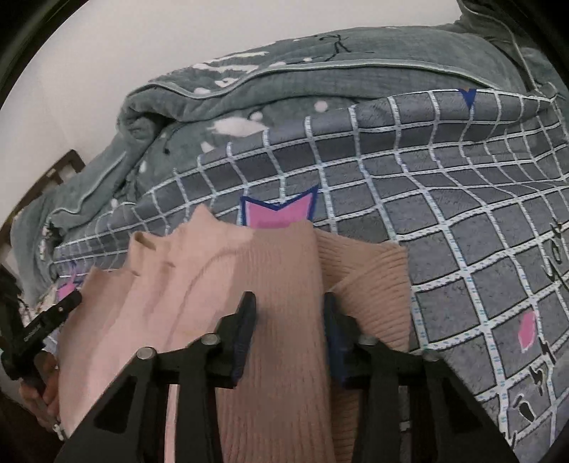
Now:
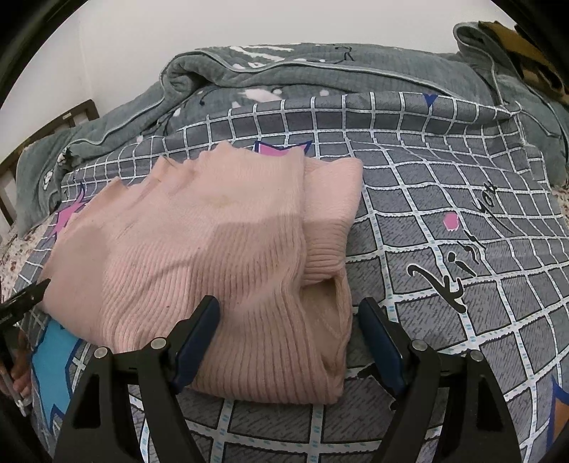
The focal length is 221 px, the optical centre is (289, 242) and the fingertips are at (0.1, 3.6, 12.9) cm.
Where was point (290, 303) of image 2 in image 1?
out of view
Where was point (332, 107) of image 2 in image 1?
[338, 131]
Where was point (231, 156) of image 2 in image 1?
[210, 235]
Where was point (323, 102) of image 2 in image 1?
[323, 124]
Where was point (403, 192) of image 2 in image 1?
[467, 283]
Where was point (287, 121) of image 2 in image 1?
[278, 161]
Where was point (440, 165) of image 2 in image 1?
[504, 209]
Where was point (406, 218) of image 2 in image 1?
[472, 342]
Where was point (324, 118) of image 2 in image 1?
[329, 146]
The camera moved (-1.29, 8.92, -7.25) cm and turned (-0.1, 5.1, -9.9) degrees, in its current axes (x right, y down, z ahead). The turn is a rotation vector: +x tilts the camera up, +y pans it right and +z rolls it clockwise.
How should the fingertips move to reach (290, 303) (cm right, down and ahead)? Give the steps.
Match in image 1: out of view, so can't triangulate
Depth ≈ 10.1 cm
Right of the camera = (x - centre x) · depth / focal length = (290 - 289) · 10.1 / 221 = 0.0 cm
Down from the camera = (y - centre y) · depth / focal length = (303 - 242) · 10.1 / 221 = 2.8 cm
From the fingertips = (right, down, depth) - fingertips = (0.0, 2.8, 10.1) - (0.1, 3.6, 12.9) = (-0.1, -0.8, -2.8) cm
Is that point where the fingertips would close? maybe
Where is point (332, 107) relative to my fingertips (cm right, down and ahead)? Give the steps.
Match in image 1: (338, 131)
Lens distortion: too large to triangulate
Depth ≈ 25.6 cm
Right of the camera ≈ 6.0 cm
Down from the camera ≈ -18.4 cm
From the fingertips = (right, down, depth) - fingertips = (6.0, -18.4, 25.6) - (0.1, 3.6, 12.9) = (5.9, -22.0, 12.7) cm
Is that point where the fingertips would close? no
